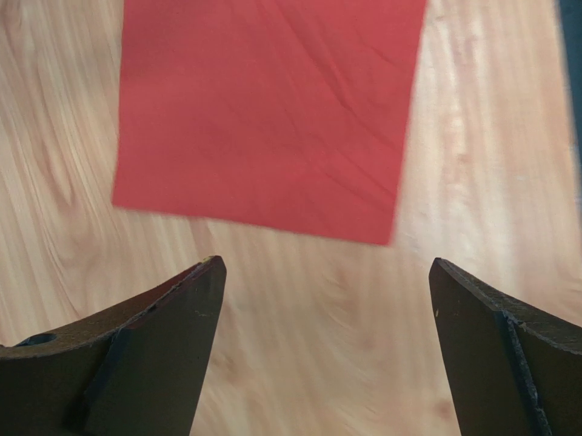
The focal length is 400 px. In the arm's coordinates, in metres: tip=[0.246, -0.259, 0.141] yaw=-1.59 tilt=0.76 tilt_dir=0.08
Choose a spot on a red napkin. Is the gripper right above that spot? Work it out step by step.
Red napkin: at (266, 80)
Where the gripper would land: (346, 227)
Gap right in the picture ≈ -0.055 m
Gap up in the picture ≈ 0.100 m
Picture right, in the arm's axes = (cos(yaw), sin(yaw)) = (cos(-1.59), sin(-1.59)) = (-0.019, -1.000)
Picture up, in the arm's axes = (-sin(yaw), cos(yaw)) = (1.000, -0.019)
Move = gap right × picture right + gap up × picture up = -0.055 × (-0.019, -1.000) + 0.100 × (1.000, -0.019) = (0.101, 0.053) m
Goal = tip + move = (0.246, -0.259) + (0.101, 0.053) = (0.347, -0.206) m
Length of the move = √(0.101² + 0.053²) = 0.114 m
Lined up (within 0.02 m)? 0.114 ≥ 0.02, so no
